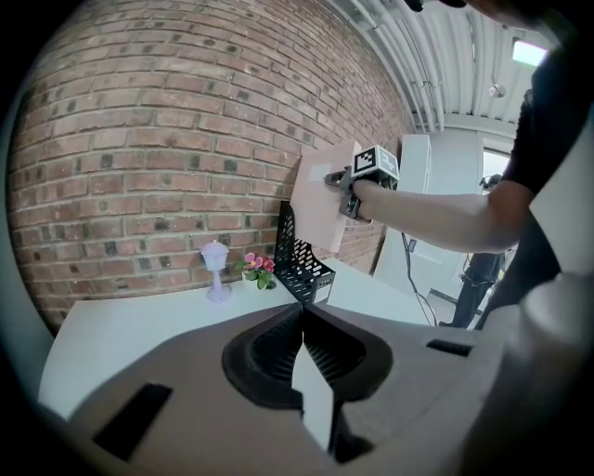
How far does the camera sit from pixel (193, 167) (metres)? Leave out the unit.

0.311

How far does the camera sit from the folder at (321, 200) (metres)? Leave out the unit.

0.423

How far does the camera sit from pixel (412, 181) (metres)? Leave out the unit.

1.056

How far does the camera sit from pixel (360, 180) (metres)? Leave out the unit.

0.274

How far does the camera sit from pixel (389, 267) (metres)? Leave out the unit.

1.325

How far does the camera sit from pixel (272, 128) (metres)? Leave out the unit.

0.408

